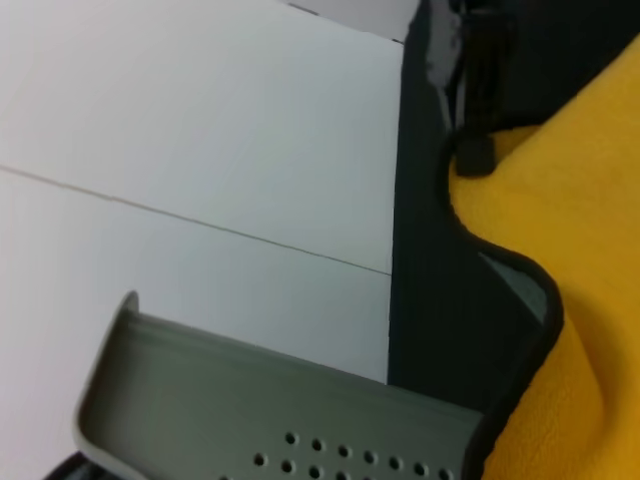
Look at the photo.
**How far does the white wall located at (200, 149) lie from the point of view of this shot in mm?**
Somewhere near 617 mm.

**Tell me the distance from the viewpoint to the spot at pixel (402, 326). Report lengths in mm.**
The spot at pixel (402, 326) sits about 517 mm away.

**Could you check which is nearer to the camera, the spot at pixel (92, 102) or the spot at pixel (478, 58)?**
The spot at pixel (478, 58) is nearer.

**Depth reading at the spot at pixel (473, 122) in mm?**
It's roughly 299 mm from the lens.

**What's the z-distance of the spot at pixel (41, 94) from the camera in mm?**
Estimated at 613 mm.

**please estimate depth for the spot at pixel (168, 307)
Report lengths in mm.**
The depth is 505 mm.

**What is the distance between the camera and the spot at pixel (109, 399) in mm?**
Its depth is about 204 mm.

